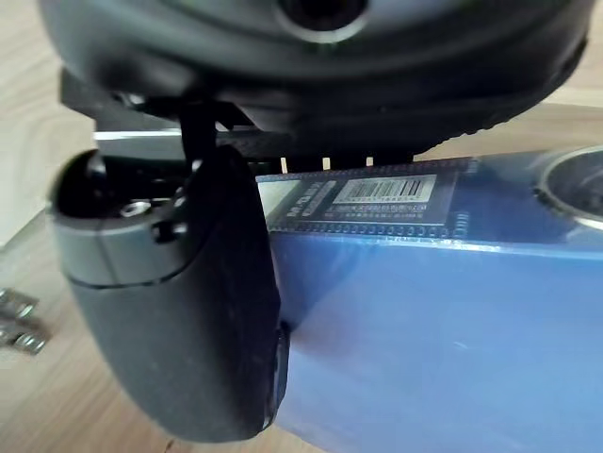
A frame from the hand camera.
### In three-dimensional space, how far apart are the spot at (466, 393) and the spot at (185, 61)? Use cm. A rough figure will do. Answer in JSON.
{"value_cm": 11}

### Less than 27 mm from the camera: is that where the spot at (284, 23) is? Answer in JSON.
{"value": false}

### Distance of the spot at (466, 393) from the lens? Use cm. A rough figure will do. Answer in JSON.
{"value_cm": 9}

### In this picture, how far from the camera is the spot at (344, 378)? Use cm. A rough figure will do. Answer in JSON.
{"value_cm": 11}

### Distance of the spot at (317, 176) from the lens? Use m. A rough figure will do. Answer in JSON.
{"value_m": 0.10}

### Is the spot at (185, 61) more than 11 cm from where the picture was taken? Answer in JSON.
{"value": false}

